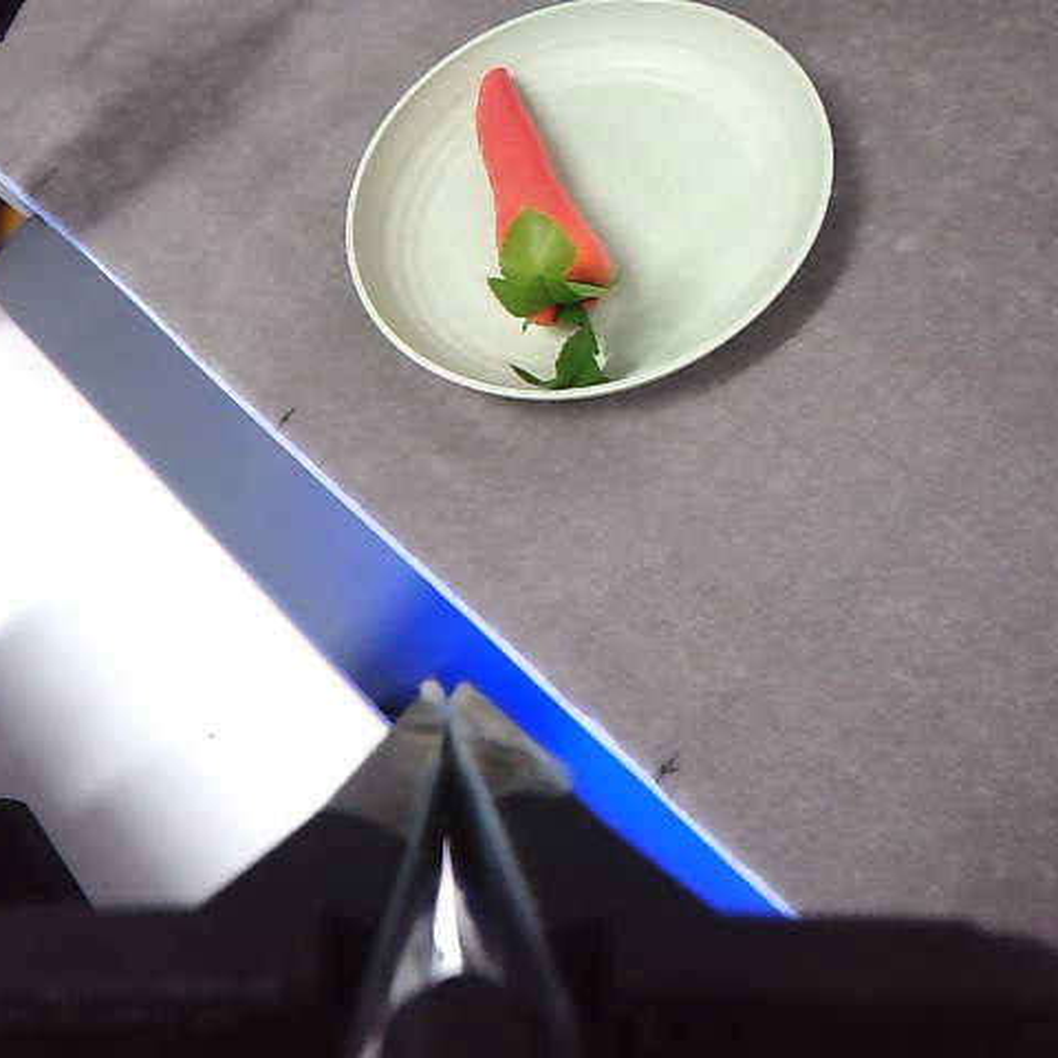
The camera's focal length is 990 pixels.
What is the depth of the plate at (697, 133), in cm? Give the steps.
Real size ≈ 19.9 cm
Opposite edges: (349, 201), (827, 201)
Apparent size = 827 − 349 = 478 px
Depth = focal length × real size ÷ apparent size = 990 × 19.9 ÷ 478 = 41.2 cm
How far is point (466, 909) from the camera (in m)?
0.109
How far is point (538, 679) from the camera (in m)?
0.367
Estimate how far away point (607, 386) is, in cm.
37.4
